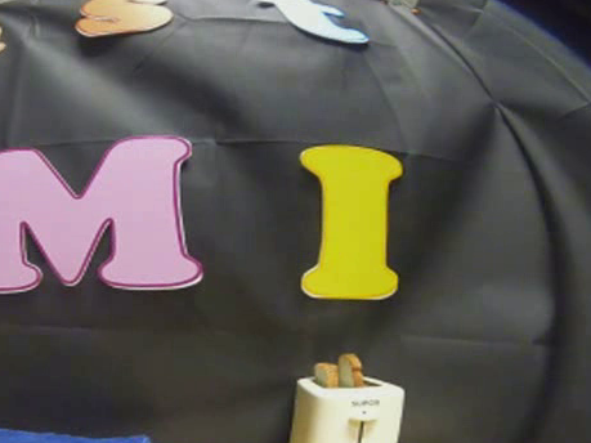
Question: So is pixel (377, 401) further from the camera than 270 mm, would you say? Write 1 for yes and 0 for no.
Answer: 1

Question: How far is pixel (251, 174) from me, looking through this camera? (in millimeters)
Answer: 576

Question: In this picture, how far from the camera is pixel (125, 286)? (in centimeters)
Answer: 50.9

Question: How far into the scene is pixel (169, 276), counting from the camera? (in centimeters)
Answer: 52.6

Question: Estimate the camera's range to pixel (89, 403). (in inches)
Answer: 18.3

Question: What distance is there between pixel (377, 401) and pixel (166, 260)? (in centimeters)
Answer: 36.0

